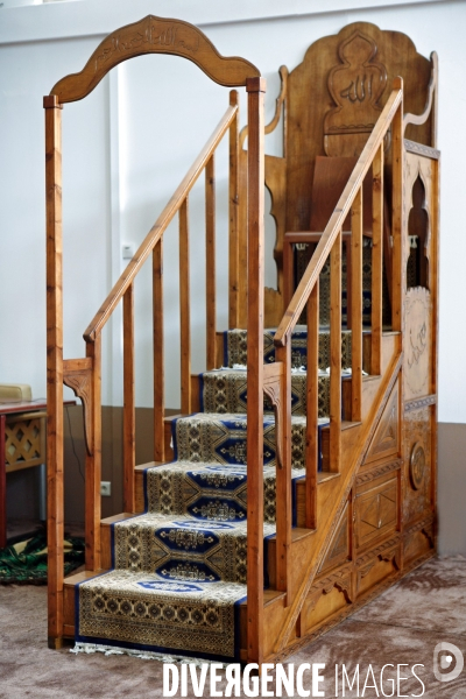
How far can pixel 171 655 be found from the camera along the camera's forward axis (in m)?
3.75

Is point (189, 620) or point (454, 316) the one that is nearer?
point (189, 620)

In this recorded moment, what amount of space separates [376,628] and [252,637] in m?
0.81

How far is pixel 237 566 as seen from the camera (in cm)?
393

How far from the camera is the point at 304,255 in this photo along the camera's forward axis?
18.5 feet

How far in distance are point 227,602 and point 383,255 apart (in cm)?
220

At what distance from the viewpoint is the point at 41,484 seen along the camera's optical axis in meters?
6.45

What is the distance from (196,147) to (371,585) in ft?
9.10

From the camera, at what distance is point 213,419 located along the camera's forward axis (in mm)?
4594

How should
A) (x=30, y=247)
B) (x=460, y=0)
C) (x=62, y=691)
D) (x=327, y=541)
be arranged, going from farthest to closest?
(x=30, y=247), (x=460, y=0), (x=327, y=541), (x=62, y=691)

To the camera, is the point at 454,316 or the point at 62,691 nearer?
the point at 62,691

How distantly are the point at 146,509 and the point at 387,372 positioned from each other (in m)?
1.35

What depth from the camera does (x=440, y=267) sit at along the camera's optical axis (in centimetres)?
544

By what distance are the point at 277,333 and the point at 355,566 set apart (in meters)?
1.31

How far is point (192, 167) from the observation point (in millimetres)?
4980

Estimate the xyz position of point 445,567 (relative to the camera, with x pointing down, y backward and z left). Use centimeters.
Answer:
(114, -520, -111)

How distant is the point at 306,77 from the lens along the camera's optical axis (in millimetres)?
5695

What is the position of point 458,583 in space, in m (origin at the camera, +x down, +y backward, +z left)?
(1.14, -4.88, -1.10)

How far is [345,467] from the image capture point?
439 cm

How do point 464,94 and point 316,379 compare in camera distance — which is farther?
point 464,94

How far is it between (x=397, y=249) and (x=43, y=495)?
2.92 m

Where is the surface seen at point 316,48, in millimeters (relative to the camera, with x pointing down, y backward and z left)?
(-1703, -5648, -471)

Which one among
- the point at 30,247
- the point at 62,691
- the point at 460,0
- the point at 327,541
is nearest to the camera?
the point at 62,691
